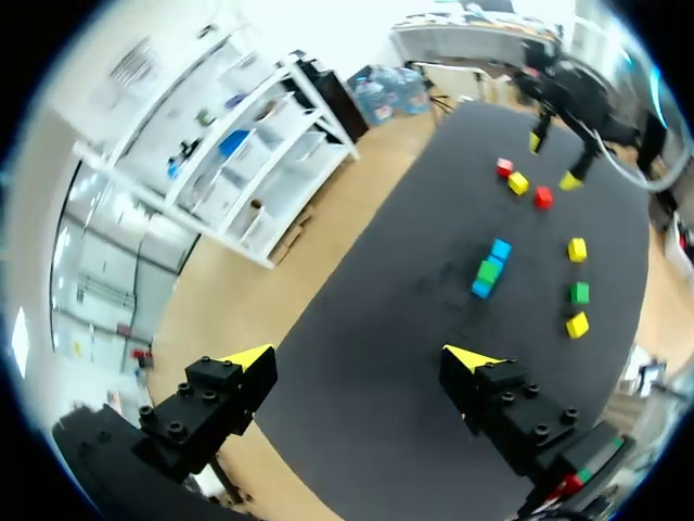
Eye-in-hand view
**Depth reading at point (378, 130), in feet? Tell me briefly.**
Measured from the camera, point (378, 130) is 5.8 feet away.

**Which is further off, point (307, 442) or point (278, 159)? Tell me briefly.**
As for point (307, 442) and point (278, 159), the farther away is point (278, 159).

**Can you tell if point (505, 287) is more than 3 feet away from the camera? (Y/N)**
N.

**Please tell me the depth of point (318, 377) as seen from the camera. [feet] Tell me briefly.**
From where the picture was taken, point (318, 377) is about 1.4 feet away.

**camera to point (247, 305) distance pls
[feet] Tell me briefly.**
Point (247, 305) has a depth from the camera of 5.4 feet.

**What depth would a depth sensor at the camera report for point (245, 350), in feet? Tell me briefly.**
From where the picture was taken, point (245, 350) is about 4.9 feet away.

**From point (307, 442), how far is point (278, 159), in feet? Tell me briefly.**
The distance of point (307, 442) from point (278, 159) is about 4.7 feet.

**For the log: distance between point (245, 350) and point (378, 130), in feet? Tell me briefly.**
A string stretched from point (245, 350) to point (378, 130) would measure 6.9 feet.

